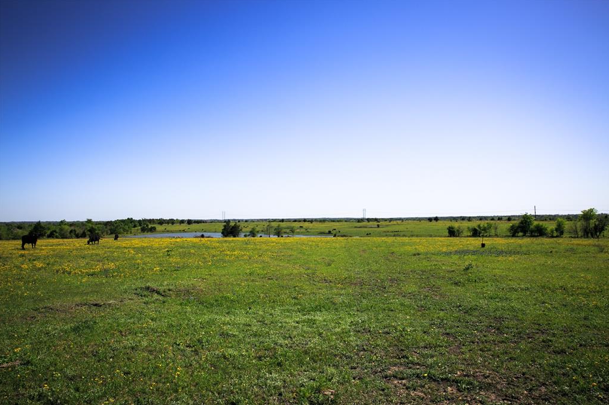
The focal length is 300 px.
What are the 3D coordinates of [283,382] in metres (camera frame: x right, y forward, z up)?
(-0.71, 10.45, -6.25)

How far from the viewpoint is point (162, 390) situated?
33.0ft

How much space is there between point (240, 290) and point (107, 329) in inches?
348

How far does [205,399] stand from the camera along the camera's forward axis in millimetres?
9493

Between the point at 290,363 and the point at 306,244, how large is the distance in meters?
44.9

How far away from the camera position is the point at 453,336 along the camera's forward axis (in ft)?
46.0

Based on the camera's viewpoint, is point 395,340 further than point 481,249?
No

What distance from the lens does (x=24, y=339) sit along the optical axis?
14.0 meters

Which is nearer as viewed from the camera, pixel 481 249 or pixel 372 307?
pixel 372 307

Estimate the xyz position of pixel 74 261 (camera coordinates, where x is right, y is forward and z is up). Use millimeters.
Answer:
(-25879, 34129, -6764)

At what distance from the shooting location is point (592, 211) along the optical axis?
70.2 meters

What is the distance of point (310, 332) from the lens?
1461 cm

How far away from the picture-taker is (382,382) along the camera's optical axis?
1034 cm

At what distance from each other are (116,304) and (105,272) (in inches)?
469

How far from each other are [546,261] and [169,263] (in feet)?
136

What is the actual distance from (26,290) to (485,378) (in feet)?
96.3

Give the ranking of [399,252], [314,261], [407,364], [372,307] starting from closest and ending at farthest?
[407,364]
[372,307]
[314,261]
[399,252]

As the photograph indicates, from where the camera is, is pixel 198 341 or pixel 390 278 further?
pixel 390 278

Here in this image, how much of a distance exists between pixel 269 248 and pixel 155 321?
110 ft

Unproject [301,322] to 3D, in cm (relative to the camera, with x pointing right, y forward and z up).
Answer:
(-18, 1599, -636)

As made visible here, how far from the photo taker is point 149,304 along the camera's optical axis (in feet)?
63.4

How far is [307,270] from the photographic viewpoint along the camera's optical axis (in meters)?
29.9

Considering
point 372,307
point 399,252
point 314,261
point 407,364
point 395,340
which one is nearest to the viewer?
point 407,364
